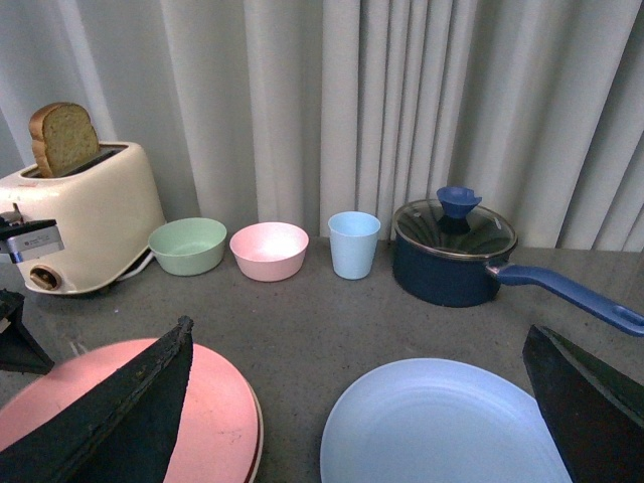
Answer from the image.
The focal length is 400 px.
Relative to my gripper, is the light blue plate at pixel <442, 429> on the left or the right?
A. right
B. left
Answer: A
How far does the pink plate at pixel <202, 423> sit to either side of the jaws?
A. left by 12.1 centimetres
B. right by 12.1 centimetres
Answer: A
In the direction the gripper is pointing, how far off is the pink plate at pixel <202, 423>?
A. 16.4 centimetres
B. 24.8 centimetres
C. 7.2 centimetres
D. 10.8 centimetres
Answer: A
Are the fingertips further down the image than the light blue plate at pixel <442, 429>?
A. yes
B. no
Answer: B
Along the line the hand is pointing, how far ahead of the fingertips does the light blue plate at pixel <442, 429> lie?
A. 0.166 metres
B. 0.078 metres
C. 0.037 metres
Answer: A
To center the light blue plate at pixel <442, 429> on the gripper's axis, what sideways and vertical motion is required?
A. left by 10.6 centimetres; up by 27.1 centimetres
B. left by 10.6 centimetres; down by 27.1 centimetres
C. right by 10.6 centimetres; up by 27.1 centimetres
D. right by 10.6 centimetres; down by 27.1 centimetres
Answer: D
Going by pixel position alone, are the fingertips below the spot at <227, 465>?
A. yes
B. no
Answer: B
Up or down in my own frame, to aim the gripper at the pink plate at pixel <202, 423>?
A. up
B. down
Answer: B
